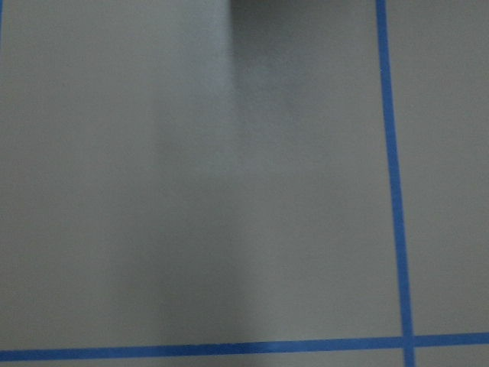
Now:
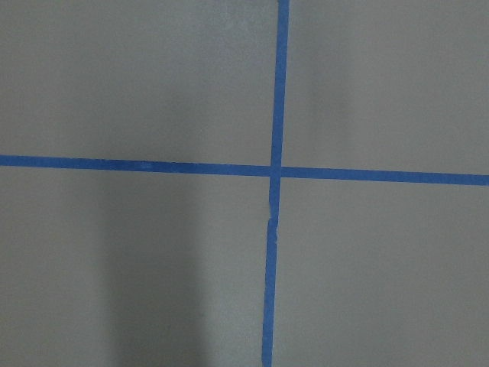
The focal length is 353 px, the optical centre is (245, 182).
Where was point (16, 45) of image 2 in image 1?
[147, 238]
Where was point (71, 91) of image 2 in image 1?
[203, 277]
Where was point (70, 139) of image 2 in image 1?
[205, 327]
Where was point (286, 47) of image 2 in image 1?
[408, 213]
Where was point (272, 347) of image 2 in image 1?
out of view
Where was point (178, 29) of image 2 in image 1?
[300, 206]
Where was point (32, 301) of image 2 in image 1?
out of view
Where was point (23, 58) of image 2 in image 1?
[154, 250]
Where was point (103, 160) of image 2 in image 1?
[240, 346]
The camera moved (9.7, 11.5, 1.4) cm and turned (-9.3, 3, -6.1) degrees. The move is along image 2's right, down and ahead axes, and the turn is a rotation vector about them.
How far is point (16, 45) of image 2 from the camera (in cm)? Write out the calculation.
Match in image 1: (147, 238)
Lens distortion: small
Without the rotation = (147, 238) rotated by (9.3, -3, 6.1) degrees = (125, 169)
Parallax in y = 169 - 45 = 124 px
Pixels from centre = 169 - 182 = -13 px
Depth = (focal length × move down - pixels from centre × move ahead) / parallax = (353 × 11.5 - (-13) × 1.4) / 124 = (4059.5 - (-18.2)) / 124 = 4077.7 / 124 = 32.9 cm
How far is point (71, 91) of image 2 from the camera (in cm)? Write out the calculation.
Match in image 1: (203, 277)
Lens distortion: small
Without the rotation = (203, 277) rotated by (9.3, -3, 6.1) degrees = (179, 212)
Parallax in y = 212 - 91 = 121 px
Pixels from centre = 212 - 182 = 30 px
Depth = (focal length × move down - pixels from centre × move ahead) / parallax = (353 × 11.5 - 30 × 1.4) / 121 = (4059.5 - 42) / 121 = 4017.5 / 121 = 33.2 cm
